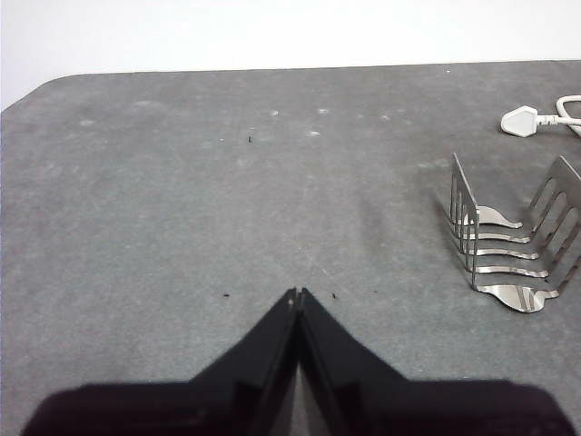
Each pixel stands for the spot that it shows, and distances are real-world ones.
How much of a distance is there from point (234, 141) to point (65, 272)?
24.3 centimetres

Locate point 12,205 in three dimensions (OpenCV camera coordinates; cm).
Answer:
(-26.1, -1.2, 37.9)

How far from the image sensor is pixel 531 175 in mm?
401

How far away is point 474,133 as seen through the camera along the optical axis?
485 mm

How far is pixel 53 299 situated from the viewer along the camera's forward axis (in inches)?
11.07

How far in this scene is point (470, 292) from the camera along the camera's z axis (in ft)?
0.910

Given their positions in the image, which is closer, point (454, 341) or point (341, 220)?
point (454, 341)

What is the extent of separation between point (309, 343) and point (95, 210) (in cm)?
32.9

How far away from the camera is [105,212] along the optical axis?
367 millimetres

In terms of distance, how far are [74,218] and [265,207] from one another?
16.5 cm

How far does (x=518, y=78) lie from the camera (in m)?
0.644

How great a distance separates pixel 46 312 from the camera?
271 mm

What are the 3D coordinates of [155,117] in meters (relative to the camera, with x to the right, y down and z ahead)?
(-0.188, -0.134, 0.549)

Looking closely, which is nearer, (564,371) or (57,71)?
(564,371)

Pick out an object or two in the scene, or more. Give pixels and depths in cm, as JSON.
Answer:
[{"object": "white plug", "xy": [531, 119], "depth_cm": 47.1}]

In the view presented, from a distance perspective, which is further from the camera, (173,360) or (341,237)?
(341,237)

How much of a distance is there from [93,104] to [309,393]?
0.610m

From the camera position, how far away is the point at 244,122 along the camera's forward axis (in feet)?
1.739
